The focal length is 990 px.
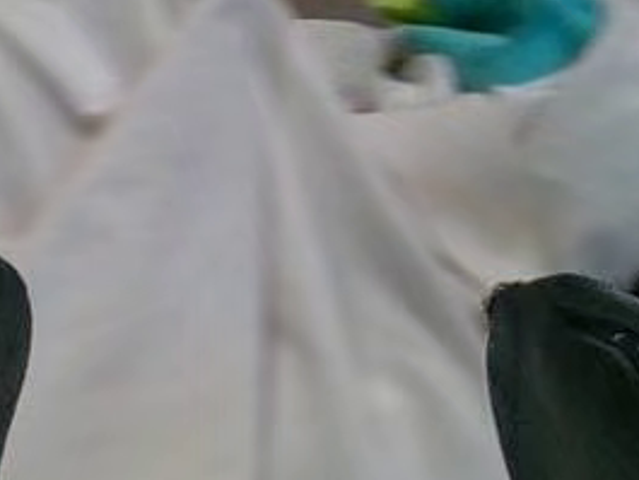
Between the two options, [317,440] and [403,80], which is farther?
[403,80]

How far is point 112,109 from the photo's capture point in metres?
0.250

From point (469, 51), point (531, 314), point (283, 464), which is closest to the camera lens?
point (531, 314)

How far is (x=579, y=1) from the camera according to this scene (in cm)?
27.9

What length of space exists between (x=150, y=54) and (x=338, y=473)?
0.391 ft

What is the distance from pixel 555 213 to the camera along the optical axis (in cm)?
25.5

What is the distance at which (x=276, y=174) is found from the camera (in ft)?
0.810

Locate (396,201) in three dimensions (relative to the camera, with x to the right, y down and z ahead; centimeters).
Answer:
(1.8, -0.9, 24.3)

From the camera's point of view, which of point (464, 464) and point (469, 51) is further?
point (469, 51)

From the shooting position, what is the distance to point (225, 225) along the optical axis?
0.759 ft

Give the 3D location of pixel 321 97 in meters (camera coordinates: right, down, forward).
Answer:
(0.000, -0.037, 0.262)

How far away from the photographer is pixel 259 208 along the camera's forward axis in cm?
23.9

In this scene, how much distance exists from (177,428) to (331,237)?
64mm

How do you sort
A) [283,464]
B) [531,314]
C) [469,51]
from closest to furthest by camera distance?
[531,314] < [283,464] < [469,51]

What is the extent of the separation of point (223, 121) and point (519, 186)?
75 mm

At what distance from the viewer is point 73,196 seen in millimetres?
218

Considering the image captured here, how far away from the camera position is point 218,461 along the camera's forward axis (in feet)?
0.660

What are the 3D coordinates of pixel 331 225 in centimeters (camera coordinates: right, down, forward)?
(0.2, -0.3, 24.3)

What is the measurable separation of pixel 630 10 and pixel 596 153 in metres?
0.046

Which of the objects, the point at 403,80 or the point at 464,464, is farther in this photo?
the point at 403,80

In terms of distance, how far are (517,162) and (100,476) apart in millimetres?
130

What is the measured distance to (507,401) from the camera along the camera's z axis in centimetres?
10.1

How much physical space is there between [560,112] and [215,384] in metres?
0.114
